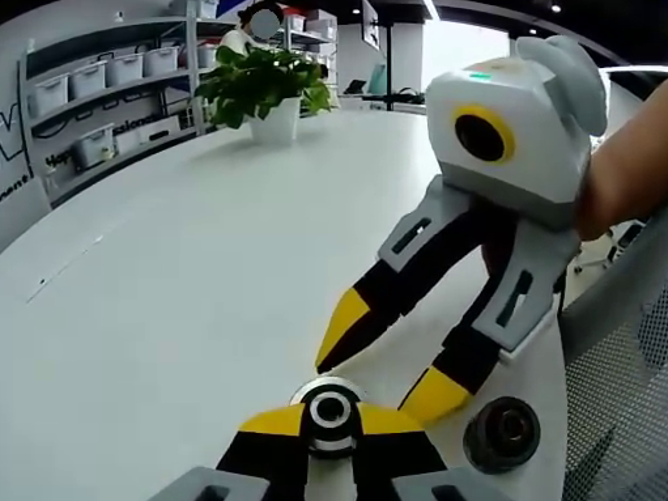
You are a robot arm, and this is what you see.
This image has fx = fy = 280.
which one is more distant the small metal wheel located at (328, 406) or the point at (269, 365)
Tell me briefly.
Probably the point at (269, 365).
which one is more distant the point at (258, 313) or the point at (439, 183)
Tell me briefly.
Probably the point at (258, 313).
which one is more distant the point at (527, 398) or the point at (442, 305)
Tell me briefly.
Probably the point at (442, 305).
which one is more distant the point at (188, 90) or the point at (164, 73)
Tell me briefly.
Probably the point at (188, 90).
